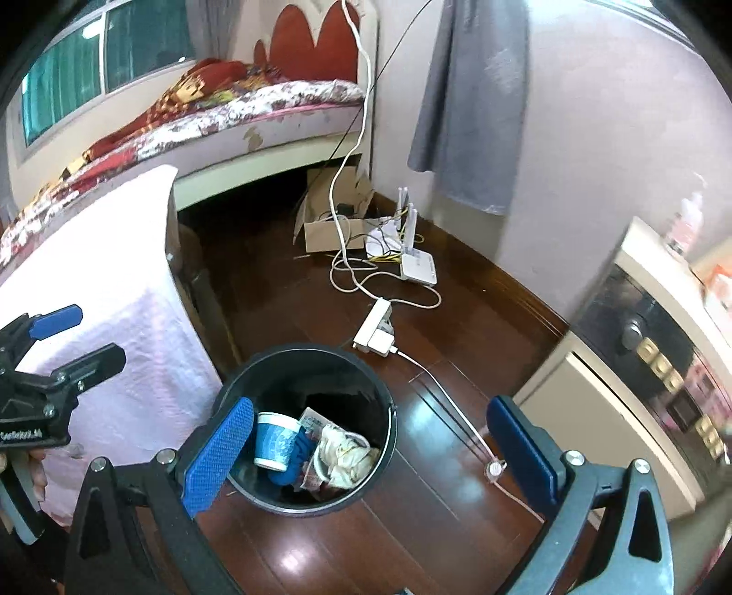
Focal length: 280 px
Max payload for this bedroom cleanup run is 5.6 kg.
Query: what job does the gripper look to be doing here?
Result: It seems to be putting rubbish into a bin or handling the bin itself.
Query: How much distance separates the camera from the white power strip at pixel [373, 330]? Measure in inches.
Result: About 25.8 inches
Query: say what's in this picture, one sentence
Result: A gripper with blue pads is open over a dark bin holding some rubbish, in a bedroom with a dark wooden floor.
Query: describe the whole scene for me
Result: This is a bedroom with a patterned bed at the upper left, a grey curtain on the wall and a pale cabinet on the right. A dark bin with a blue and white cup and other rubbish stands on the brown wooden floor between the gripper's fingers. Behind it are white networking devices, loose cables and an open cardboard box.
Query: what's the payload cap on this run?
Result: 5.6 kg
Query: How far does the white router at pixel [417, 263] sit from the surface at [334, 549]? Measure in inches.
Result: About 30.8 inches
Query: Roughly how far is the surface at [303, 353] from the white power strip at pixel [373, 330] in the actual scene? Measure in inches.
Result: About 10.9 inches
